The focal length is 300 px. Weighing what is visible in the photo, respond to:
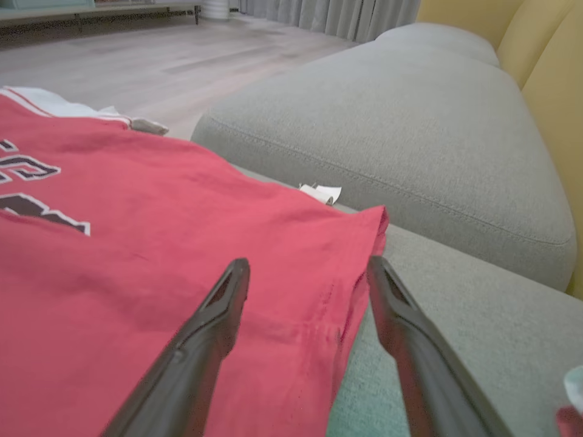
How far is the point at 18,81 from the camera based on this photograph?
129.7 cm

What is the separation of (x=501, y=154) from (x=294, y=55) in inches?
84.49

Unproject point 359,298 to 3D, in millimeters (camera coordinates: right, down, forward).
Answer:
(37, 43, 158)

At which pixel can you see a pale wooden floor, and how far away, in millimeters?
[127,60], 1666 millimeters

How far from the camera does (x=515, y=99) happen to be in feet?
2.359

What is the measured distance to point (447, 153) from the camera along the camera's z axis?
1.259ft

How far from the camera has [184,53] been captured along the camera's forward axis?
189.6cm

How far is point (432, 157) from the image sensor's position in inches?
14.77

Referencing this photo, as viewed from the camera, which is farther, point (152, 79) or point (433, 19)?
point (433, 19)

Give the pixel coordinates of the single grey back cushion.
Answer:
(400, 121)

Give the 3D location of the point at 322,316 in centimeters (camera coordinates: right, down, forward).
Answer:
(1.5, 4.7, 14.0)

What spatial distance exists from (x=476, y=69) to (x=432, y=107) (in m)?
0.539

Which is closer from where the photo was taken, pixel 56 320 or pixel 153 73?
pixel 56 320

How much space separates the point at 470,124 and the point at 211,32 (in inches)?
101.21

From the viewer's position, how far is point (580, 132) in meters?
0.492

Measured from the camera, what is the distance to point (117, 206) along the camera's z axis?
0.189 metres

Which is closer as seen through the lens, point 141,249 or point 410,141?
point 141,249

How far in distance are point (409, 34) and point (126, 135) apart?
1515 mm

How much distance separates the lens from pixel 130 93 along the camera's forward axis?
1329mm
